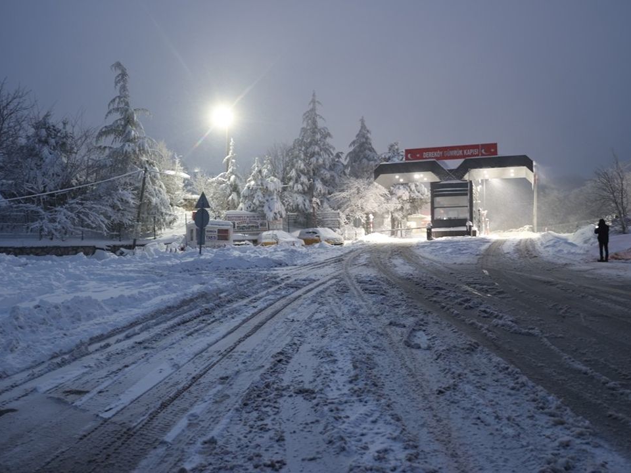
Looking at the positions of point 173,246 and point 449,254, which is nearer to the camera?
point 449,254

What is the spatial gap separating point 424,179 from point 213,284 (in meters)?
33.3

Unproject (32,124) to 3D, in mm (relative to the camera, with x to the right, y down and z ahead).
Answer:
(-21801, -8640, 34097)

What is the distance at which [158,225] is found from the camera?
40254 mm

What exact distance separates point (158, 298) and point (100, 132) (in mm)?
31529

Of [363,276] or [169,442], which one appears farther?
[363,276]

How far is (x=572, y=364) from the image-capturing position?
447 cm

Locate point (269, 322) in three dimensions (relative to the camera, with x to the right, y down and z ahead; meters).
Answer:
(-0.73, 1.35, 6.98)

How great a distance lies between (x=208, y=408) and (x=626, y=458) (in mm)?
2908

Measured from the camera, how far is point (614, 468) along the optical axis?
8.53 ft

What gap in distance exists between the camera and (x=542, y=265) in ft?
48.1

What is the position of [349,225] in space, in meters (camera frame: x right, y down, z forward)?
(4.06, -1.38, 53.02)

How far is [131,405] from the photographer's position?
12.4ft

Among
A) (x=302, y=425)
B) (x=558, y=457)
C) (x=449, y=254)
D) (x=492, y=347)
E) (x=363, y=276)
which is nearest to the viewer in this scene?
(x=558, y=457)

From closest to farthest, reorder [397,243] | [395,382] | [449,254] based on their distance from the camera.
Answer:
[395,382] → [449,254] → [397,243]

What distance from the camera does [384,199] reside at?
173 ft

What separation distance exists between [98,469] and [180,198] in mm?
51524

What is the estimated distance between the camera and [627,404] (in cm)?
350

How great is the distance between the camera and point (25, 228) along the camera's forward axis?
30340 mm

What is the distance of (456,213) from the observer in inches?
1313

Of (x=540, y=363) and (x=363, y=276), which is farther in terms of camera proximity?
(x=363, y=276)

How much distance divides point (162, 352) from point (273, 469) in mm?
3128

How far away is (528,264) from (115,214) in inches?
1173
